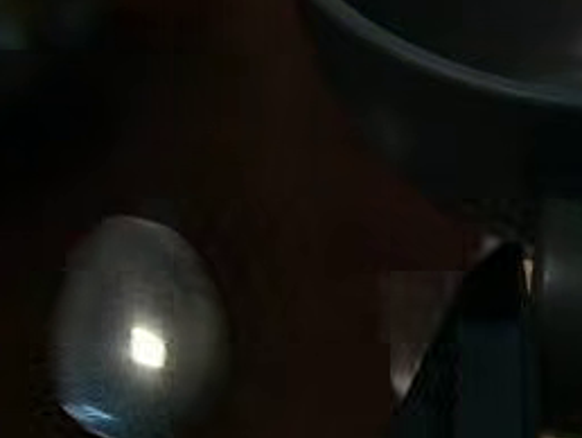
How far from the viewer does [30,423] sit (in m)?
0.246

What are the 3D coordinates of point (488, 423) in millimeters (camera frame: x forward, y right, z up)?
(75, 16, -17)

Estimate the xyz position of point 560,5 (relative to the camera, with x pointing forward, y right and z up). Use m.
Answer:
(0.166, 0.050, 0.040)

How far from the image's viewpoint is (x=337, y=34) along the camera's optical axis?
0.327ft

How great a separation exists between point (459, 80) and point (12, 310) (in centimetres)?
21.1

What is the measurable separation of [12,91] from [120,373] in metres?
0.127

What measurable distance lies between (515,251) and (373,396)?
14.9 centimetres

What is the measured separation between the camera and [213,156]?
315 mm

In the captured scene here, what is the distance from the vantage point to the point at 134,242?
25.9 centimetres

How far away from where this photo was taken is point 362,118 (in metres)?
0.113

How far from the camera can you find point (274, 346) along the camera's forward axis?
0.256 meters

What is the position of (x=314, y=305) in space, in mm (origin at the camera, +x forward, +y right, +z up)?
(266, 7, -24)

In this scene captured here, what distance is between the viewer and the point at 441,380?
0.083 meters

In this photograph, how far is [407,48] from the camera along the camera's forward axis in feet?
0.303

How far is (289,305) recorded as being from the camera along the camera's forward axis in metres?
0.267
